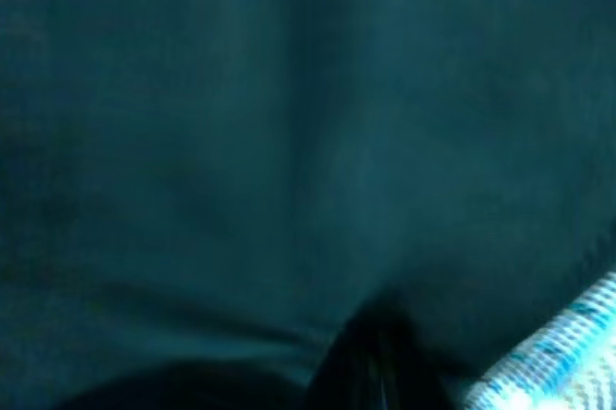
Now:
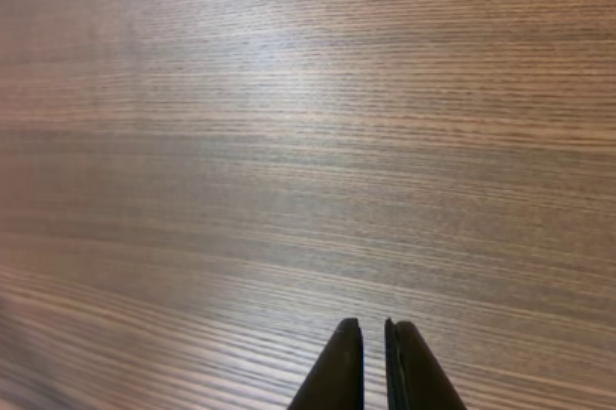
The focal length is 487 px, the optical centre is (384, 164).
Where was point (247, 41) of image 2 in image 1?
out of view
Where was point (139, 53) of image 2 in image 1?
out of view
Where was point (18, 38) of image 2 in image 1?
out of view
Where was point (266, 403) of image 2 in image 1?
out of view
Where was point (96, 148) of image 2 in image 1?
out of view
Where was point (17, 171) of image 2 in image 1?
out of view
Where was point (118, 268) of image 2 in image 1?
out of view
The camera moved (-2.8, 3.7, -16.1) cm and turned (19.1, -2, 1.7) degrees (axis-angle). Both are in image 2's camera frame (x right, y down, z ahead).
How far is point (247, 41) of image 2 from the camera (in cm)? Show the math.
Match in image 1: out of view, so can't triangulate
Depth ≈ 28.9 cm
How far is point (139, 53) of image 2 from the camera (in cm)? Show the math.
Match in image 1: out of view, so can't triangulate
Depth ≈ 32.1 cm
